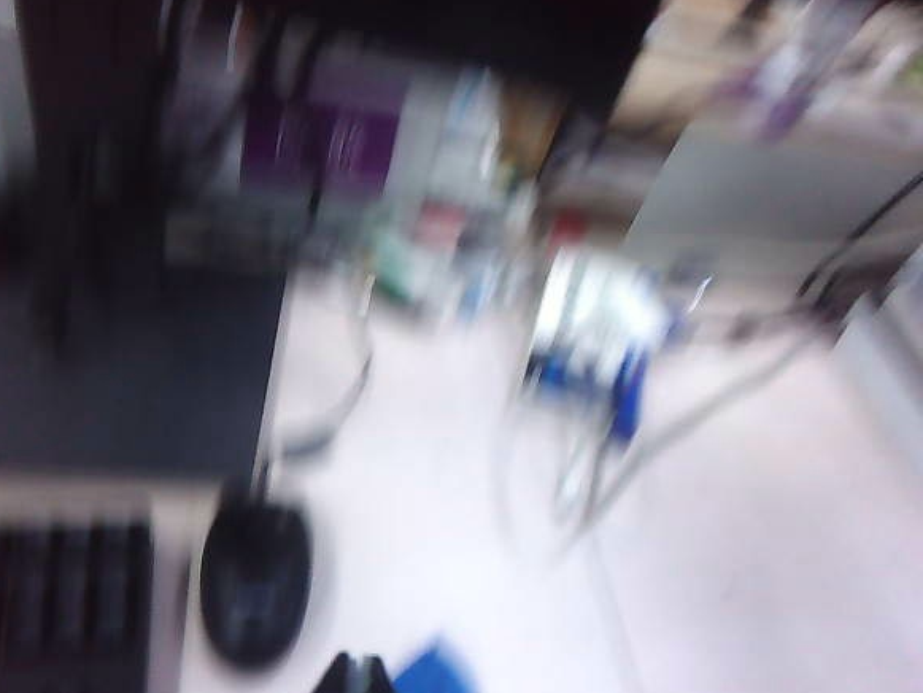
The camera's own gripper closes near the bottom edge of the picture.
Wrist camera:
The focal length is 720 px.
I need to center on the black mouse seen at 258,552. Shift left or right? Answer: left
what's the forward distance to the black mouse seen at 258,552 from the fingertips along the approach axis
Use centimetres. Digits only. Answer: 24.4
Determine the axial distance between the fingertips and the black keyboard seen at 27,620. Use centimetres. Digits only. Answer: 18.6
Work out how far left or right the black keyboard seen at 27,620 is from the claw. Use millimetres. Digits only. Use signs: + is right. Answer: -188
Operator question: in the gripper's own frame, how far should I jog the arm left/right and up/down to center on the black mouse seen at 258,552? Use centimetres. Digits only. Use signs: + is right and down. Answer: -9.0, 20.7
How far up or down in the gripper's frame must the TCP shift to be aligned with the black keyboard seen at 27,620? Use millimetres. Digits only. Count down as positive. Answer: 197
